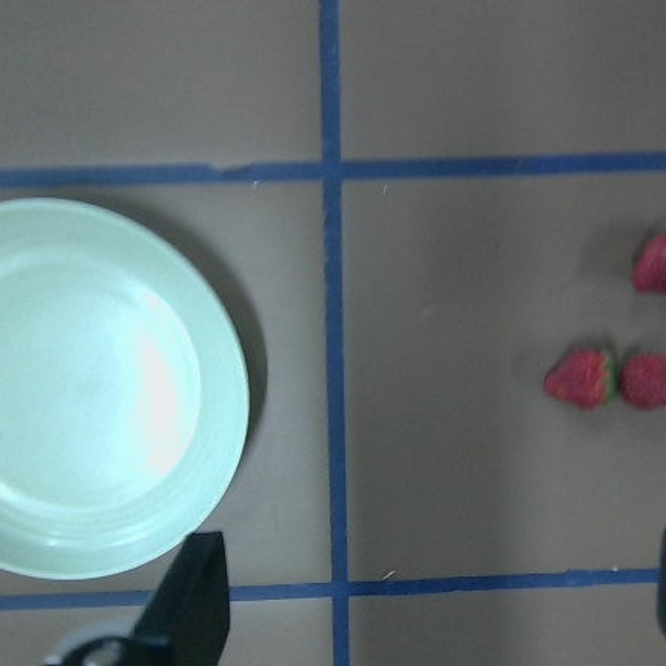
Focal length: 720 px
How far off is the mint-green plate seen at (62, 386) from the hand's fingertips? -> 30.4 centimeters.
